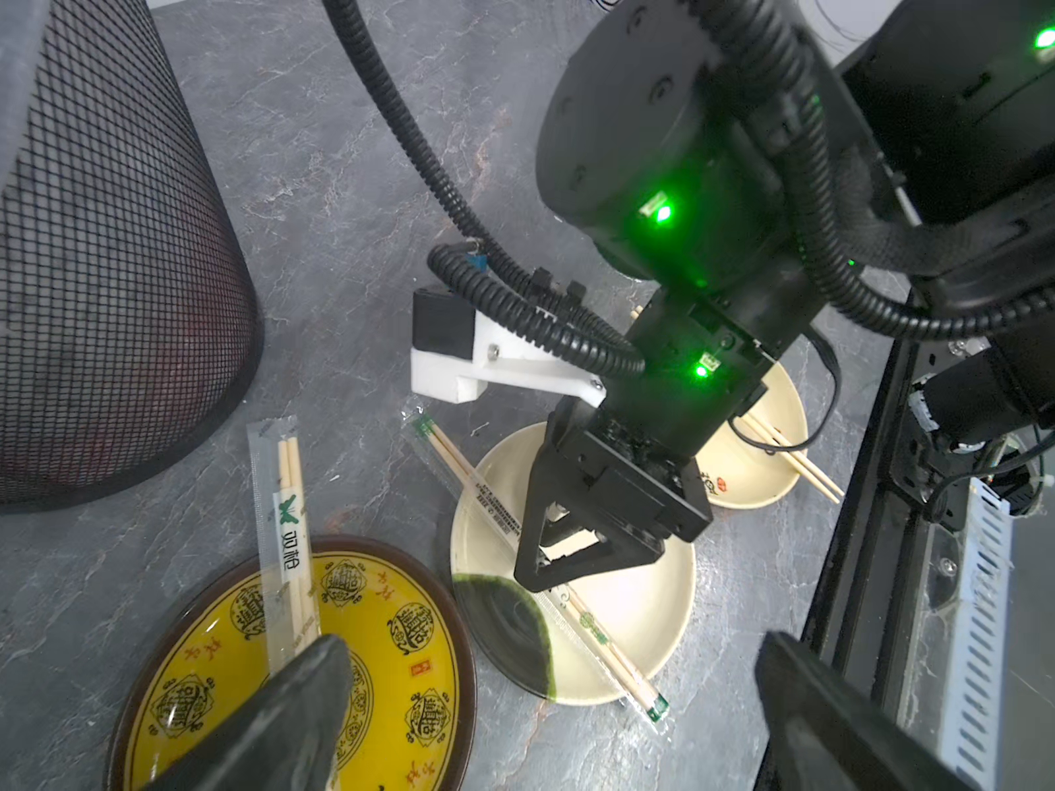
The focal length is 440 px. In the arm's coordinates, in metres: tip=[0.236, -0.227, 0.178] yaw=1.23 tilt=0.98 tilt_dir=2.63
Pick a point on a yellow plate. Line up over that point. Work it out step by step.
Yellow plate: pixel (403, 745)
Going straight down, the gripper lands at: (476, 652)
Offset right in the picture ≈ -0.031 m
Offset up in the picture ≈ -0.038 m
Picture right, in the arm's axes = (cos(yaw), sin(yaw)) = (cos(1.23), sin(1.23)) = (0.334, 0.942)
Picture up, in the arm's axes = (-sin(yaw), cos(yaw)) = (-0.942, 0.334)
Move = offset right × picture right + offset up × picture up = -0.031 × (0.334, 0.942) + (-0.038) × (-0.942, 0.334) = (0.025, -0.042) m
New position = tip + move = (0.236, -0.227) + (0.025, -0.042) = (0.261, -0.269) m
Length of the move = √(0.025² + (-0.042)²) = 0.049 m
Lined up before the move (within 0.02 m)? 0.049 ≥ 0.02, so no
